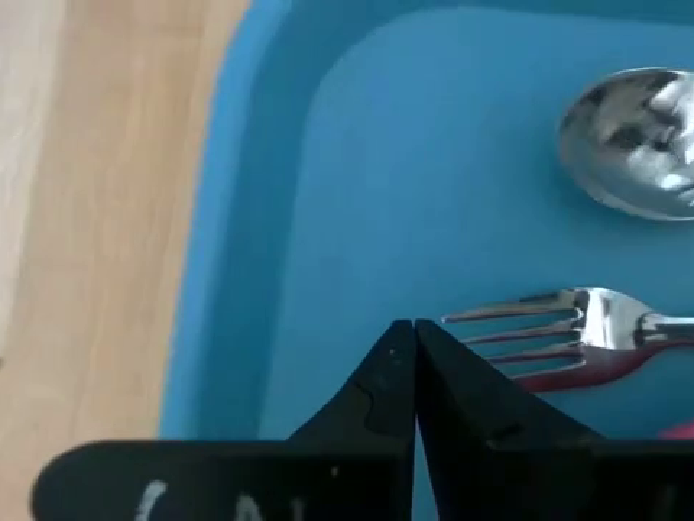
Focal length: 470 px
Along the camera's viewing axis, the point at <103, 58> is 156 millimeters out.
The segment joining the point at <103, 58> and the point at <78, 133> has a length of 26 millimeters.
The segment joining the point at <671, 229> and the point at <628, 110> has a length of 39 millimeters.
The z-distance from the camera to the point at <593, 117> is 120 millimeters.
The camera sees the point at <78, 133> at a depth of 156 millimeters.
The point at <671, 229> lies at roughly 131 millimeters from the camera.
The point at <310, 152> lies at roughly 145 millimeters from the camera.
